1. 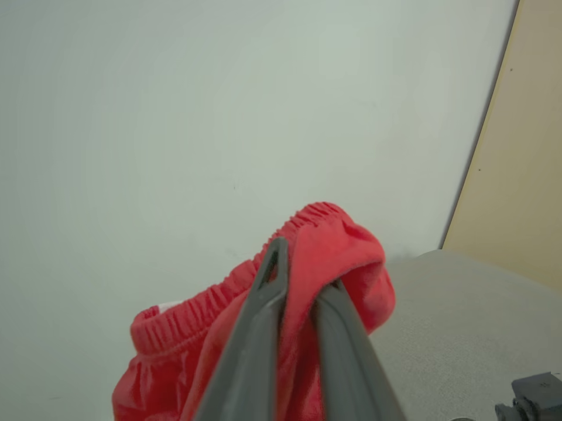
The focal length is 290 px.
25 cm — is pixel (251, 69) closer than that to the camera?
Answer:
no
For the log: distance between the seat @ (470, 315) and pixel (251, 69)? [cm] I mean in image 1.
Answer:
roughly 80.2 cm
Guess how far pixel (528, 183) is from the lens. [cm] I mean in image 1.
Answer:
roughly 112.9 cm
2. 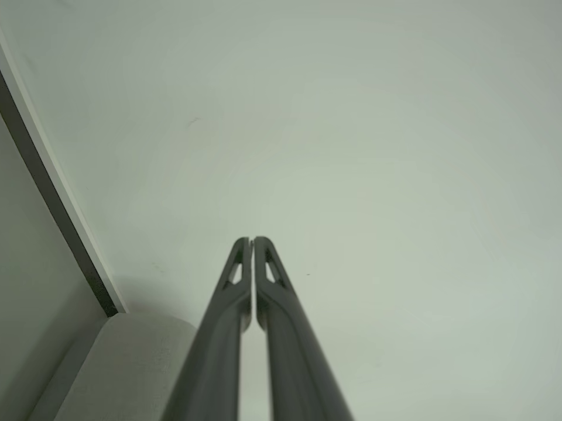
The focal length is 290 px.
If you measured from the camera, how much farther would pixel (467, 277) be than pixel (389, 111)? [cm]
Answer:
roughly 23.2 cm
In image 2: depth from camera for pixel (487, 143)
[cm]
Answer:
roughly 60.1 cm
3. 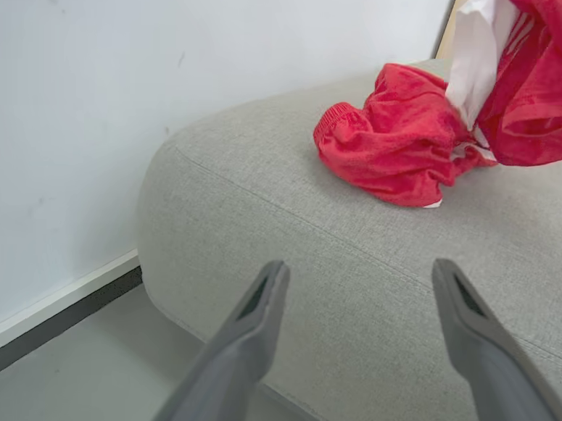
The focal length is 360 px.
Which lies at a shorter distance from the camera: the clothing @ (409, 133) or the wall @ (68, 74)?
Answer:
the clothing
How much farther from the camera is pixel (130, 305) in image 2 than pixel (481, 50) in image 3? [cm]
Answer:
50.9 cm
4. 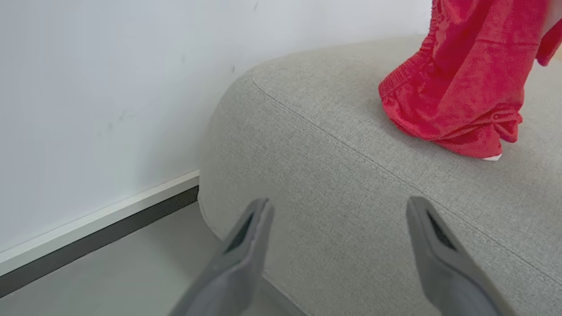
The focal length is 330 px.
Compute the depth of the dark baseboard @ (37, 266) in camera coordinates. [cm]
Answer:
roughly 48.2 cm
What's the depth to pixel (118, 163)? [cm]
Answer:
roughly 50.7 cm
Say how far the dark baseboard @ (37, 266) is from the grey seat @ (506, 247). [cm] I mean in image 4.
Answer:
roughly 57.9 cm
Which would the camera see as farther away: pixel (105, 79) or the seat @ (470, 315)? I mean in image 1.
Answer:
the seat @ (470, 315)
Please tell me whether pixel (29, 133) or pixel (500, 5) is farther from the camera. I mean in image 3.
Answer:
pixel (29, 133)
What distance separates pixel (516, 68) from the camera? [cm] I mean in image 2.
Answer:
roughly 53.2 cm
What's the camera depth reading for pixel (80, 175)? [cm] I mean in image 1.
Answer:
roughly 44.6 cm
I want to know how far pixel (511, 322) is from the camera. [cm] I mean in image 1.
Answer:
roughly 71.1 cm
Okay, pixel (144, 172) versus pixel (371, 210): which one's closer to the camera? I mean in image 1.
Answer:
pixel (144, 172)
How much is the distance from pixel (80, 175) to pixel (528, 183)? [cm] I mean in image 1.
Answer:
roughly 150.4 cm
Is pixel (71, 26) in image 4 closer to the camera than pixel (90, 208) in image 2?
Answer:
yes
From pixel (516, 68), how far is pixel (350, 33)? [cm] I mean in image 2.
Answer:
roughly 30.0 cm
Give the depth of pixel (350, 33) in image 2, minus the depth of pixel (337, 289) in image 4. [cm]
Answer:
14.6 cm
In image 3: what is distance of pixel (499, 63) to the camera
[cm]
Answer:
roughly 28.0 cm
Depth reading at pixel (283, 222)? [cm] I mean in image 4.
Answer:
roughly 36.5 cm
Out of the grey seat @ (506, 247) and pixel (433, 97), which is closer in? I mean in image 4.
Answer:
the grey seat @ (506, 247)
